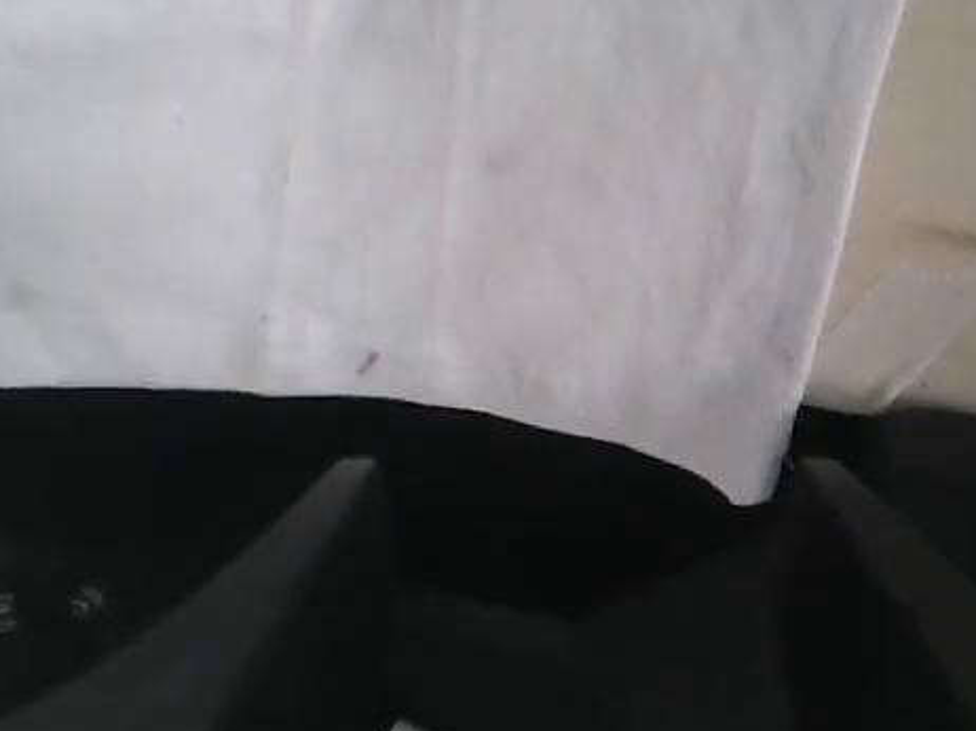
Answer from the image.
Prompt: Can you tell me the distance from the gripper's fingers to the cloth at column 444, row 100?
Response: around 12.7 cm

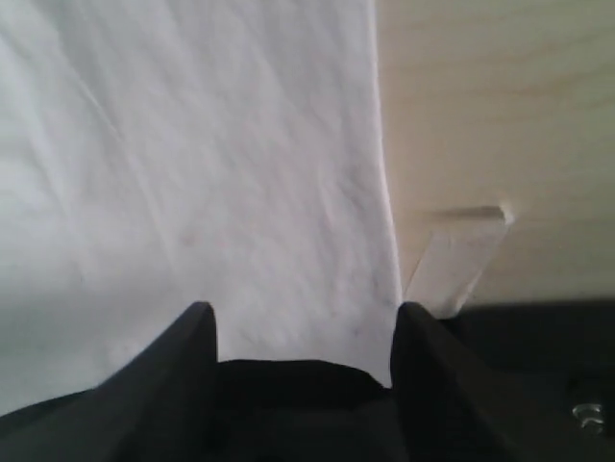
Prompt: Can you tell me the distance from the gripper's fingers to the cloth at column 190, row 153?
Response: around 7.0 cm

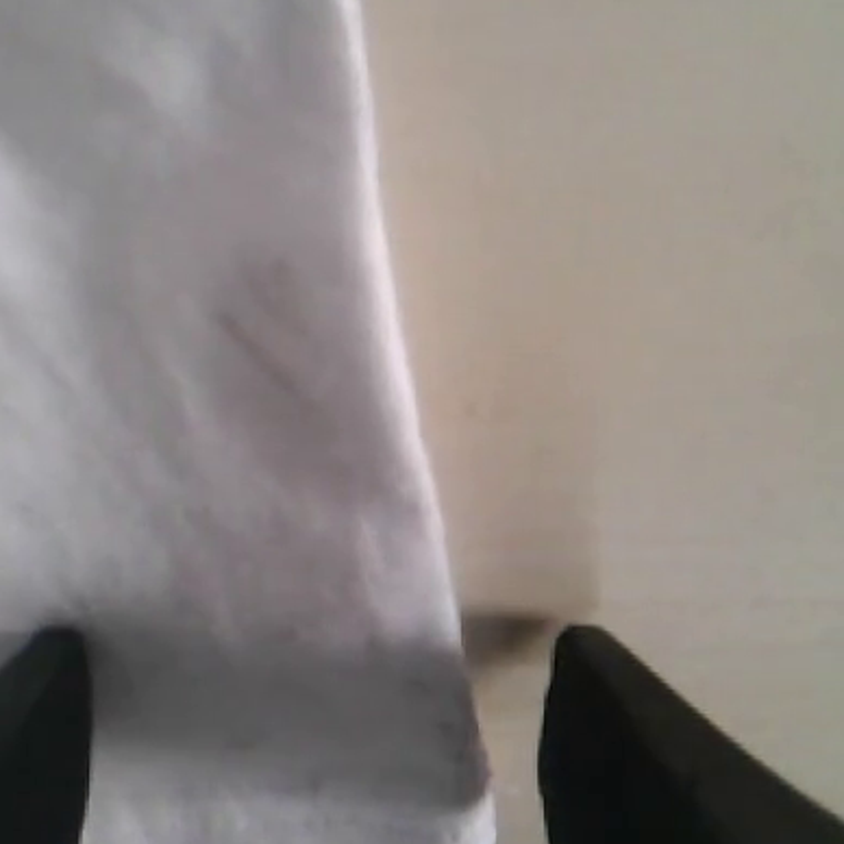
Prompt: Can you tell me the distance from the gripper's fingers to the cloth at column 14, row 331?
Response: around 5.2 cm

